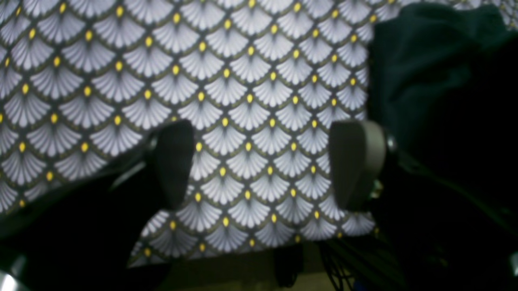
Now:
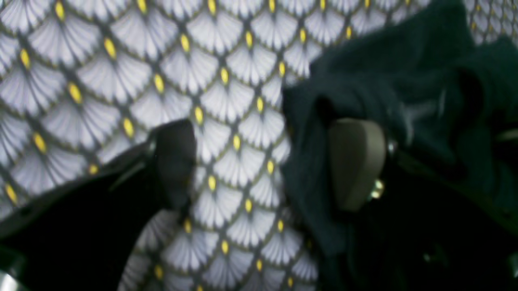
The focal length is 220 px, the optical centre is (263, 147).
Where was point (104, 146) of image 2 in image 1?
[259, 35]
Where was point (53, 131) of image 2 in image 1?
[234, 18]
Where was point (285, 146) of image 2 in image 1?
[365, 70]
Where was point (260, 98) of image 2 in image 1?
[355, 32]
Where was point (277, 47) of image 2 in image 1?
[373, 1]
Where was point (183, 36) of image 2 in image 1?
out of view
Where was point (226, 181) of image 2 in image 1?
[323, 81]
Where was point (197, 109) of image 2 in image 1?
[315, 28]
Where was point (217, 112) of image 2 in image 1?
[327, 34]
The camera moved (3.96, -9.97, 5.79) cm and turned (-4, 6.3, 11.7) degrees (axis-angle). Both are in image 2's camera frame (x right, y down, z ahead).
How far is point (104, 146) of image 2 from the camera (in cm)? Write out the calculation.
Same point in image 1: (259, 35)
Lens distortion: small
With the camera's turn undone = (259, 35) rotated by (4, -6.3, -11.7) degrees = (209, 19)
Parallax in y = 19 − 146 = -127 px
Pixels from centre = 19 − 147 = -128 px
Depth = (focal length × move down − pixels from centre × move ahead) / parallax = (220 × (-9.97) − (-128) × 5.79) / (-127) = (-2193.4 − (-741.12)) / (-127) = -1452.28 / (-127) = 11.4 cm
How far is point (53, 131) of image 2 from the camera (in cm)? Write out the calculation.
Same point in image 1: (234, 18)
Lens distortion: small
With the camera's turn undone = (234, 18) rotated by (4, -6.3, -11.7) degrees = (178, 4)
Parallax in y = 4 − 131 = -127 px
Pixels from centre = 4 − 147 = -143 px
Depth = (focal length × move down − pixels from centre × move ahead) / parallax = (220 × (-9.97) − (-143) × 5.79) / (-127) = (-2193.4 − (-827.97)) / (-127) = -1365.43 / (-127) = 10.8 cm
